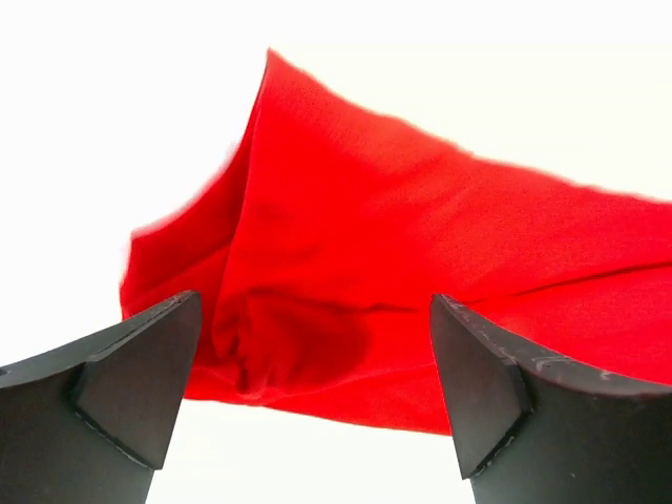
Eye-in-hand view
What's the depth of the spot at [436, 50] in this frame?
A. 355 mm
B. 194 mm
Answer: B
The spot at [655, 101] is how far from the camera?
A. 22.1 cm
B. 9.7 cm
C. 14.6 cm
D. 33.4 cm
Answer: A
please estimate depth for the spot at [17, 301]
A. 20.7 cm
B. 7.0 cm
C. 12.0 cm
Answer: A
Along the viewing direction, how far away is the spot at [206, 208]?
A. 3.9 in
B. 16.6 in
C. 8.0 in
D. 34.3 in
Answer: C
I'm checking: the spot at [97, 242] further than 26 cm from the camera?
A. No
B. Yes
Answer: A
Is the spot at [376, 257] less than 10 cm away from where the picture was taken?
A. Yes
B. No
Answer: B
